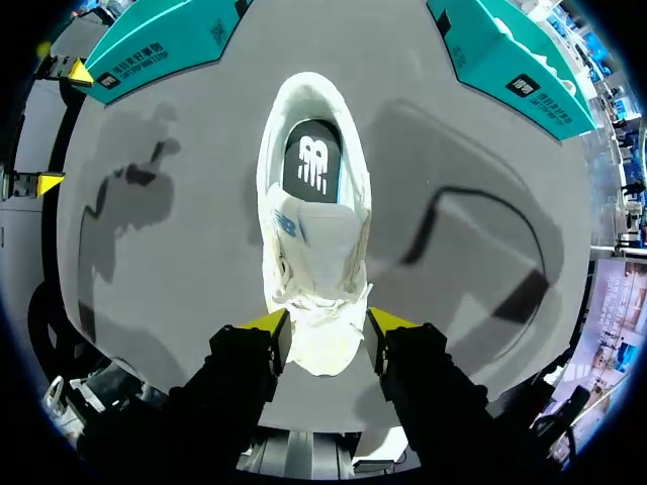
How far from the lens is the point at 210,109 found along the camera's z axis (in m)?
0.237

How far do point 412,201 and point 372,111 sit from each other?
127 mm

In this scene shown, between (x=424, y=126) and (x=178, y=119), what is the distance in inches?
14.14

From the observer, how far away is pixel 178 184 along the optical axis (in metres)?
0.240

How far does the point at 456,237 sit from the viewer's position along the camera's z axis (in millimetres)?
246

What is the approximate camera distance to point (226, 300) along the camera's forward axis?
0.802ft

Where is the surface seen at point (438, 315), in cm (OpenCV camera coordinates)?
(15.3, 11.2, 24.8)

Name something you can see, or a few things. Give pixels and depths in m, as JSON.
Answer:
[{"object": "shoe", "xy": [314, 237], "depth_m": 0.123}]

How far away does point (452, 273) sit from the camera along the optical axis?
0.810 ft

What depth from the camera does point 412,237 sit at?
0.245 metres

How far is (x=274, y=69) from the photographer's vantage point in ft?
0.776

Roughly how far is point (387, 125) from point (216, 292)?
306mm

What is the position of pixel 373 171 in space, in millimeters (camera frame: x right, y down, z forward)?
(56, -74, 242)

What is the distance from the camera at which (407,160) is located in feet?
0.796

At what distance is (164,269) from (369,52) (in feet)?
1.467
